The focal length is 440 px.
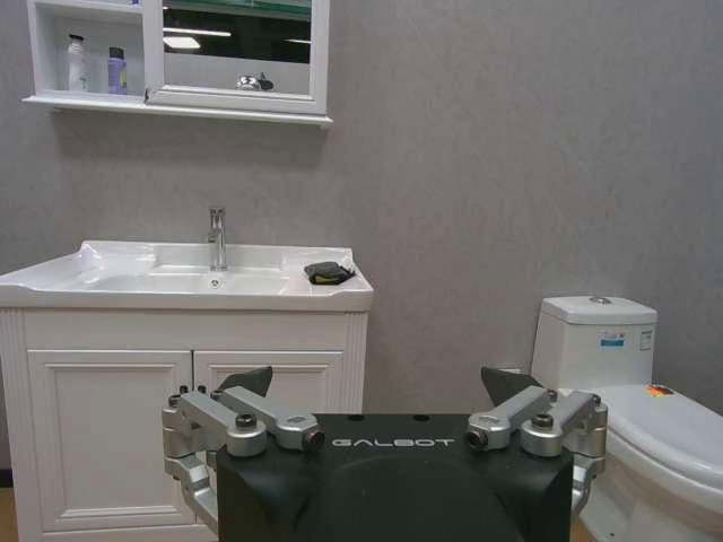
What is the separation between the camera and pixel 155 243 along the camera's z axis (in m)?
1.30

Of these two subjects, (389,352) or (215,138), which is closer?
(215,138)

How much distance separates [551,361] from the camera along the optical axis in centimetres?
142.1

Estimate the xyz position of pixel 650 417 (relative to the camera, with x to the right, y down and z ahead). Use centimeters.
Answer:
(80.6, 39.1, 118.6)

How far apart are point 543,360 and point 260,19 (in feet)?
4.42

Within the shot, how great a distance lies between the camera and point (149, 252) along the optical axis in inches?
50.88

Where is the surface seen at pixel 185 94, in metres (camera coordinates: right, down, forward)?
(-0.443, -0.473, 1.144)

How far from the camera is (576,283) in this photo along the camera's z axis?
4.938 feet

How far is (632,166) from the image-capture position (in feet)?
4.75

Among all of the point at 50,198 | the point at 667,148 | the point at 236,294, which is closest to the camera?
the point at 236,294

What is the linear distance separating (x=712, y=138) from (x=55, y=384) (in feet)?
6.67

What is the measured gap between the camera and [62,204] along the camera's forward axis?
4.156 ft

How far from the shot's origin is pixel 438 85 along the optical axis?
1327mm

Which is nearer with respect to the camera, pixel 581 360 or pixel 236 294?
pixel 236 294

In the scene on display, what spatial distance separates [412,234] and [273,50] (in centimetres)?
66.7

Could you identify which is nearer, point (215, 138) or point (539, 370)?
point (215, 138)

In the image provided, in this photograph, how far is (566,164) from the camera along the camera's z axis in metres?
1.42

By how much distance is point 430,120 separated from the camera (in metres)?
1.34

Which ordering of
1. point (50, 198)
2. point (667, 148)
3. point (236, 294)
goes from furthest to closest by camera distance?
point (667, 148), point (50, 198), point (236, 294)

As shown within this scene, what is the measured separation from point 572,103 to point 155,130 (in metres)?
1.28

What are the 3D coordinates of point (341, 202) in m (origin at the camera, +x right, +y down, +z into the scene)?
(-0.041, -0.222, 1.363)

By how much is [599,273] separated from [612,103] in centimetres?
56.1

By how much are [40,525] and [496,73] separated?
5.490 ft
